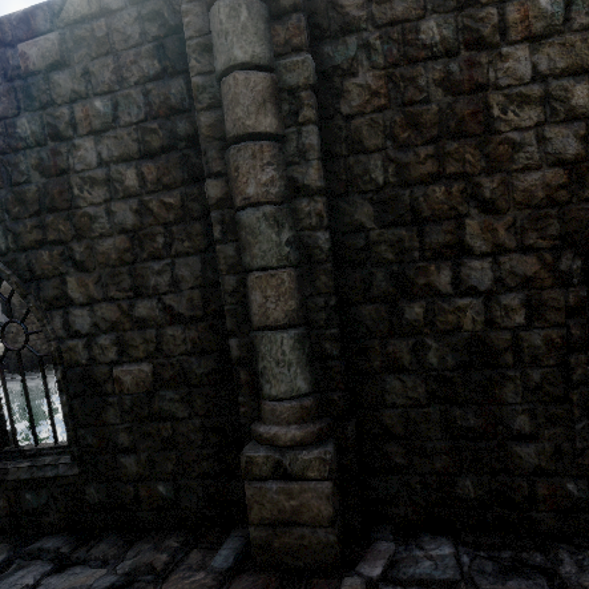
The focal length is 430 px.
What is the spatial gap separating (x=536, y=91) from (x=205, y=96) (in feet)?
11.2

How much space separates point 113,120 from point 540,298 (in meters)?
5.34

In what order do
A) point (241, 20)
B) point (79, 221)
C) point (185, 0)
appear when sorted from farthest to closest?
1. point (79, 221)
2. point (185, 0)
3. point (241, 20)

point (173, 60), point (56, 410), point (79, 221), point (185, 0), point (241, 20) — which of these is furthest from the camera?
point (56, 410)

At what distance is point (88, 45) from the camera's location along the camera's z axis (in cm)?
525

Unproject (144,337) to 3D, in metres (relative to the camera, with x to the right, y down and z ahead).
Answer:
(-1.93, 0.55, 5.56)

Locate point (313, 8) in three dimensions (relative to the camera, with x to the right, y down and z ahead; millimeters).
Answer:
(209, -3064, 4627)

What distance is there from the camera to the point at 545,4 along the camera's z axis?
13.7 feet

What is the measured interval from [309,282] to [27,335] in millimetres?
4452

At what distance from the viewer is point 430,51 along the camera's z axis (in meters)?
4.45

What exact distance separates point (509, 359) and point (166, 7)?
18.1 ft

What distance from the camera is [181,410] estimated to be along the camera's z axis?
5570 mm

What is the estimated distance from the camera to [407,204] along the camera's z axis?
4646mm

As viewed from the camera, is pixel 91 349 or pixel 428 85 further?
pixel 91 349

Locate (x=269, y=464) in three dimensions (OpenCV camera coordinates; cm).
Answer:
(-26, 183, 454)

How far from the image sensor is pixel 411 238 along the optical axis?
15.3 feet

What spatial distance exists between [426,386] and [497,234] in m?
1.84

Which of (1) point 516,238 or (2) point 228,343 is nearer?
(1) point 516,238

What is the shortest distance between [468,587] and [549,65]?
17.1 feet

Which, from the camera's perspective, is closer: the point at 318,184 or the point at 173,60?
the point at 318,184

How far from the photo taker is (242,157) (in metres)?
4.43

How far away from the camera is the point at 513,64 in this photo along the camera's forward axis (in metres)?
4.28

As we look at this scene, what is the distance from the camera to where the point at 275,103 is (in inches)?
174
